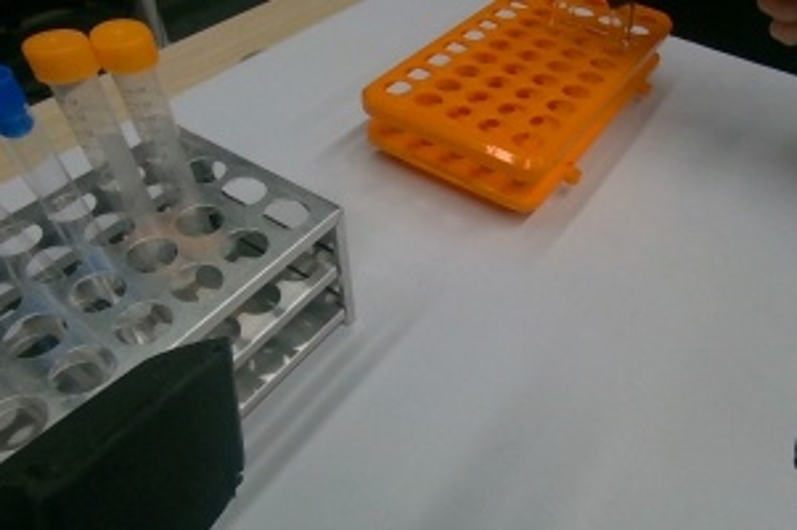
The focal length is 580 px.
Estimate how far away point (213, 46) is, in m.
0.495
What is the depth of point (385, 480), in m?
0.245
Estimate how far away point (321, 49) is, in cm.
46.5
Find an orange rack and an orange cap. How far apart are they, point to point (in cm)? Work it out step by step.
Orange rack: at (491, 109), depth ≈ 34.1 cm
Orange cap: at (59, 54), depth ≈ 19.7 cm
Offset across the image ≈ 16.0 cm
Depth offset = 34.1 − 19.7 = 14.4 cm
Total distance = √(offset across the image² + depth offset²) = √(16.0² + 14.4²) = 21.5 cm
